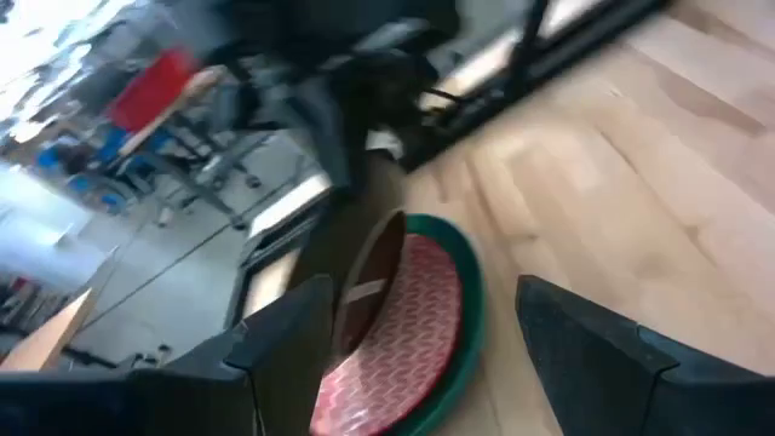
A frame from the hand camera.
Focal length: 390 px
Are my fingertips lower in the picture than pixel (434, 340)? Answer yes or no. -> No.
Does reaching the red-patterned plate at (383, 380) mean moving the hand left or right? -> Looks like left.
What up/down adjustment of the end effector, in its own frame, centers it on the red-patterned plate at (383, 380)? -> It's 18.8 centimeters down.
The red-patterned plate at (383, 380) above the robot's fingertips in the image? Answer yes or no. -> No.
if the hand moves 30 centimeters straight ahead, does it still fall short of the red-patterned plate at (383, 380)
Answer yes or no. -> No.
